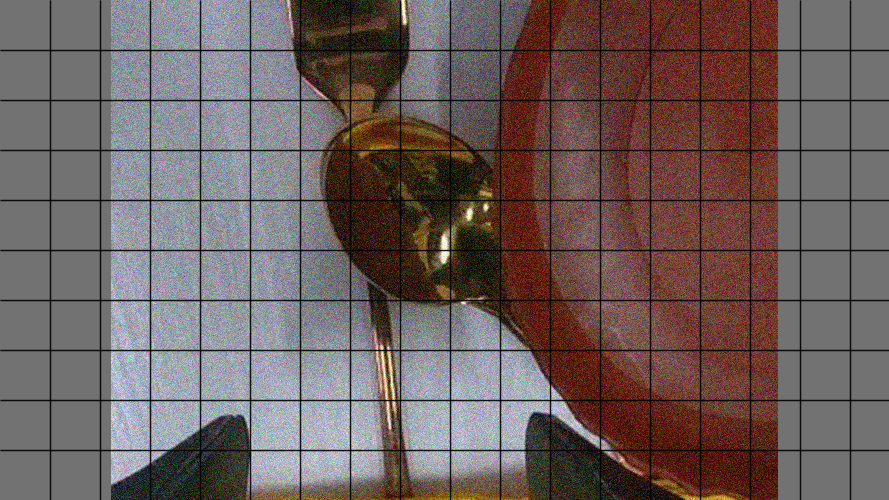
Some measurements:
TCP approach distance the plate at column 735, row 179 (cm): 5.0
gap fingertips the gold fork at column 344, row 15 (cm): 8.5
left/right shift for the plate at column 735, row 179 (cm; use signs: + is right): +7.9
